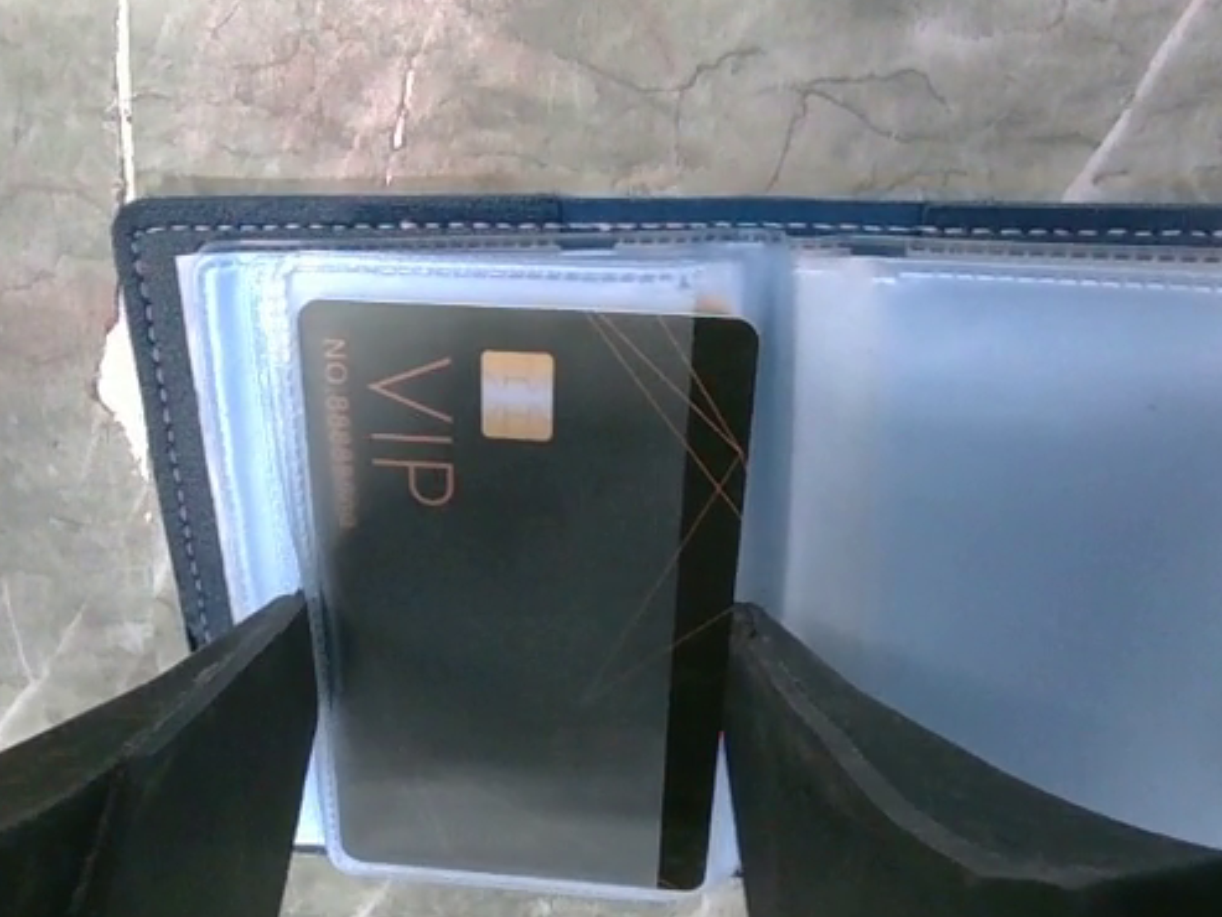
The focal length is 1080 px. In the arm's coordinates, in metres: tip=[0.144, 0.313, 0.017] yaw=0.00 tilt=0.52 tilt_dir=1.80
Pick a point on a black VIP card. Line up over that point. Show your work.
Black VIP card: at (526, 437)
Going straight down, the gripper lands at: (516, 623)
Gap right in the image ~ 0.002 m
Gap up in the image ~ 0.029 m
Image right, in the arm's axes = (cos(yaw), sin(yaw)) = (cos(0.00), sin(0.00)) = (1.000, 0.000)
Image up, in the arm's axes = (-sin(yaw), cos(yaw)) = (0.000, 1.000)
Move = gap right * image right + gap up * image up = 0.002 * (1.000, 0.000) + 0.029 * (0.000, 1.000) = (0.002, 0.029) m
Goal = tip + move = (0.144, 0.313) + (0.002, 0.029) = (0.146, 0.342) m
Length of the move = sqrt(0.002**2 + 0.029**2) = 0.029 m
Lined up before the move (within 0.02 m)? 0.029 >= 0.02, so no
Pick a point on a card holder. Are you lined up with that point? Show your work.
Card holder: at (1081, 573)
Going straight down, the gripper lands at: (516, 623)
Gap right in the image ~ 0.070 m
Gap up in the image ~ 0.015 m
Image right, in the arm's axes = (cos(yaw), sin(yaw)) = (cos(0.00), sin(0.00)) = (1.000, 0.000)
Image up, in the arm's axes = (-sin(yaw), cos(yaw)) = (0.000, 1.000)
Move = gap right * image right + gap up * image up = 0.070 * (1.000, 0.000) + 0.015 * (0.000, 1.000) = (0.070, 0.015) m
Goal = tip + move = (0.144, 0.313) + (0.070, 0.015) = (0.214, 0.328) m
Length of the move = sqrt(0.070**2 + 0.015**2) = 0.072 m
Lined up (within 0.02 m)? 0.072 >= 0.02, so no
